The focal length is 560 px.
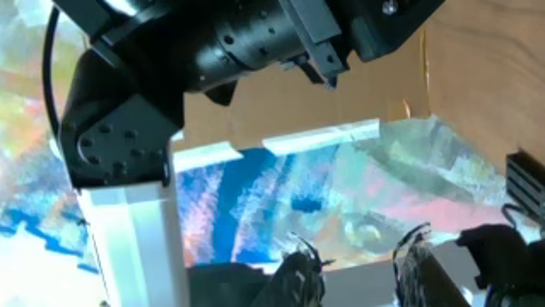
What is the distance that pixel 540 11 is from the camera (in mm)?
599

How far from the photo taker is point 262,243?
119.2cm

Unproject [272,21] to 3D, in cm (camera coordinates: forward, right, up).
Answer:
(27.5, 0.0, 6.6)

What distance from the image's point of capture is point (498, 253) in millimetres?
521

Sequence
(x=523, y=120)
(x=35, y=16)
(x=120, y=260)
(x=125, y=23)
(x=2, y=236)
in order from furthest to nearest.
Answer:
(x=2, y=236)
(x=35, y=16)
(x=523, y=120)
(x=120, y=260)
(x=125, y=23)

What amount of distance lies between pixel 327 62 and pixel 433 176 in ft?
3.17

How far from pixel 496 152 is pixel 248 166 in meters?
0.50

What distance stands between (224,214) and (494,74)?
0.62 meters

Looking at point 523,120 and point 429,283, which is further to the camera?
point 523,120

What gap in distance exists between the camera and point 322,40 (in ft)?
0.81

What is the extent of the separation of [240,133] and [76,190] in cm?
74.5

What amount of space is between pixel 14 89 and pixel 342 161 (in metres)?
0.62

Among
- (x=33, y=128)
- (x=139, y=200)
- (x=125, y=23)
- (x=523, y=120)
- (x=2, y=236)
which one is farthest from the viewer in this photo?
(x=2, y=236)

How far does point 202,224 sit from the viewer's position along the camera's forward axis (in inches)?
45.79

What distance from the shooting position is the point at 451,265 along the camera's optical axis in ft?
1.69

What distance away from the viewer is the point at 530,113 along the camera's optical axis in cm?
67.3

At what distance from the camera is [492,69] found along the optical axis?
75.4 cm

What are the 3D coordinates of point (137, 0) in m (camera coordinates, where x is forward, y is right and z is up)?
(0.282, -0.067, 0.077)

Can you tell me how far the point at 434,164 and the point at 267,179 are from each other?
0.35 meters

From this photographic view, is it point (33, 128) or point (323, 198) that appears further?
point (323, 198)

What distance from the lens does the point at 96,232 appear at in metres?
0.36

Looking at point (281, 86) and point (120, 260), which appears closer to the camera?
point (120, 260)

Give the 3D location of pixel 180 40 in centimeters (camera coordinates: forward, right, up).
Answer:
(30.7, -5.0, 6.3)
